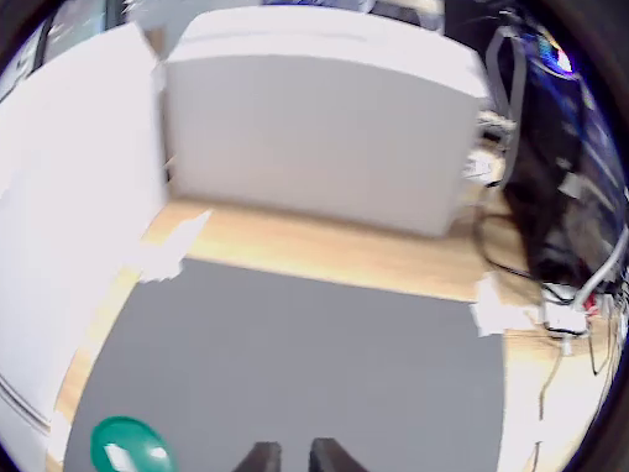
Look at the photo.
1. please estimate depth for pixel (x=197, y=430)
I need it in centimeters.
The camera is 21.7 cm from pixel (x=197, y=430).
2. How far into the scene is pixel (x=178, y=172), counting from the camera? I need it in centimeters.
The camera is 40.9 cm from pixel (x=178, y=172).
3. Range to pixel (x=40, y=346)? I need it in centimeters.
Roughly 18.8 cm from the viewpoint.
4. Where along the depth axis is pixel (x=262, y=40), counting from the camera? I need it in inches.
Estimated at 11.3 in.
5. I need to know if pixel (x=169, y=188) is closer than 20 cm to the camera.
No.
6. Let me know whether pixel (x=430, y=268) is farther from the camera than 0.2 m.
Yes.
